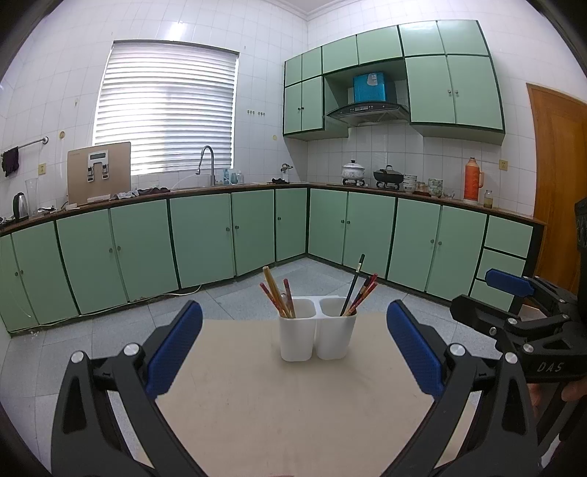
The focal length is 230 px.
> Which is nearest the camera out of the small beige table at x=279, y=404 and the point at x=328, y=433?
the point at x=328, y=433
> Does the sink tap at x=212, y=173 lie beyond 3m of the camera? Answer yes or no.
no
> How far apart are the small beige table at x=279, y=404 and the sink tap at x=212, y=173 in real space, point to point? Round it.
2.0m
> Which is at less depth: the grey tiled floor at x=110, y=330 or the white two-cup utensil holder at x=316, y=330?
the white two-cup utensil holder
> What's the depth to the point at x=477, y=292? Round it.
1.2m
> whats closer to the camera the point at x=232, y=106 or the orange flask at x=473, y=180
the orange flask at x=473, y=180
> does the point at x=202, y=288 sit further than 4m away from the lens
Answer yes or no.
no
